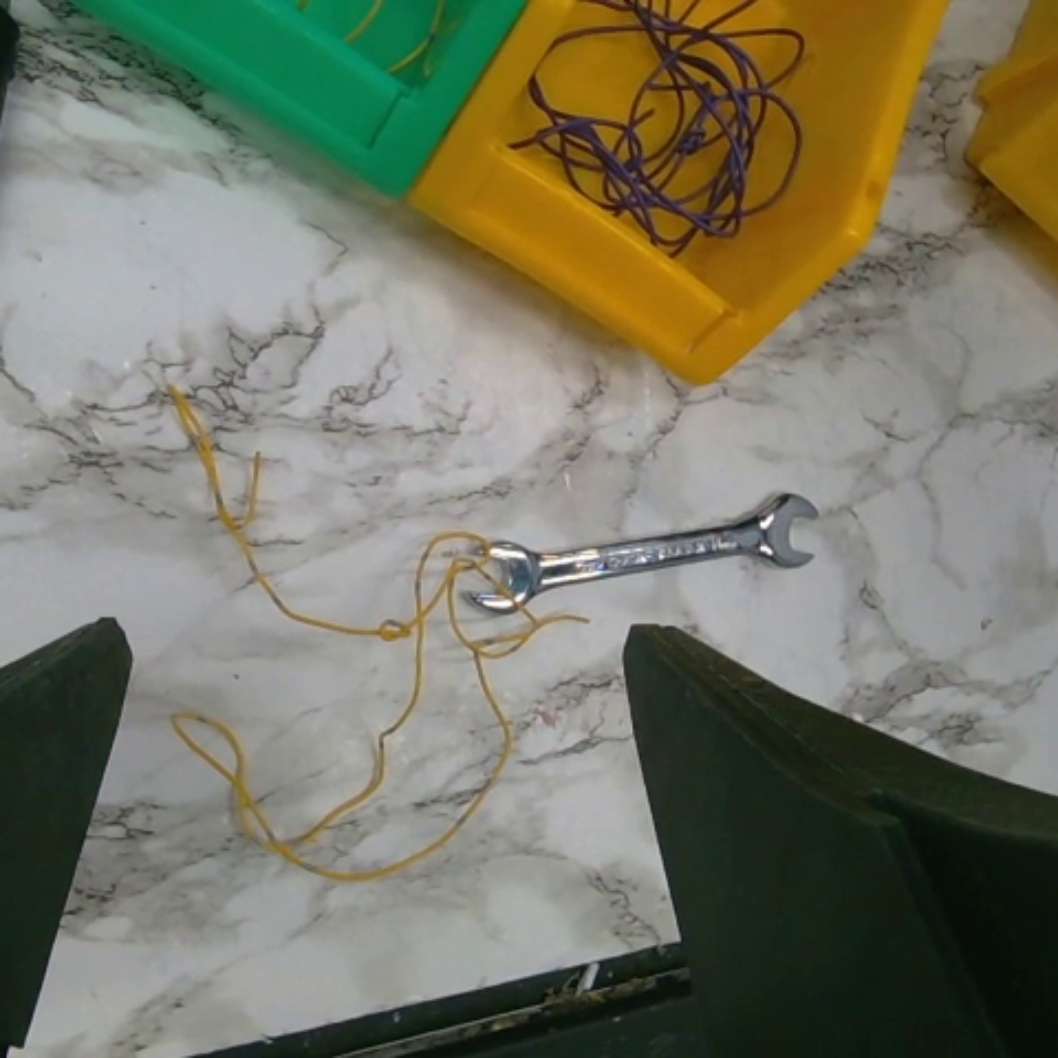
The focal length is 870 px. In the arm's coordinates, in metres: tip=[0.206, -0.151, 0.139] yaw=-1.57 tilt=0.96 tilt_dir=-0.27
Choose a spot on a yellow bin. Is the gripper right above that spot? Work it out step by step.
Yellow bin: pixel (699, 309)
Spot straight below the gripper: (252, 615)
Gap right in the image ≈ 0.133 m
Gap up in the image ≈ 0.097 m
Image right, in the arm's axes = (cos(yaw), sin(yaw)) = (cos(-1.57), sin(-1.57)) = (0.001, -1.000)
Image up, in the arm's axes = (-sin(yaw), cos(yaw)) = (1.000, 0.001)
Move = gap right × image right + gap up × image up = 0.133 × (0.001, -1.000) + 0.097 × (1.000, 0.001) = (0.097, -0.133) m
Goal = tip + move = (0.206, -0.151) + (0.097, -0.133) = (0.303, -0.284) m
Distance to move = √(0.097² + (-0.133)²) = 0.165 m
Lined up (within 0.02 m)? 0.165 ≥ 0.02, so no
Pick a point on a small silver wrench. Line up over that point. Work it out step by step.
Small silver wrench: pixel (761, 534)
Spot straight below the gripper: (252, 615)
Gap right in the image ≈ 0.193 m
Gap up in the image ≈ 0.028 m
Image right, in the arm's axes = (cos(yaw), sin(yaw)) = (cos(-1.57), sin(-1.57)) = (0.001, -1.000)
Image up, in the arm's axes = (-sin(yaw), cos(yaw)) = (1.000, 0.001)
Move = gap right × image right + gap up × image up = 0.193 × (0.001, -1.000) + 0.028 × (1.000, 0.001) = (0.028, -0.193) m
Goal = tip + move = (0.206, -0.151) + (0.028, -0.193) = (0.234, -0.344) m
Distance to move = √(0.028² + (-0.193)²) = 0.195 m
Already lined up (within 0.02 m)? 0.195 ≥ 0.02, so no
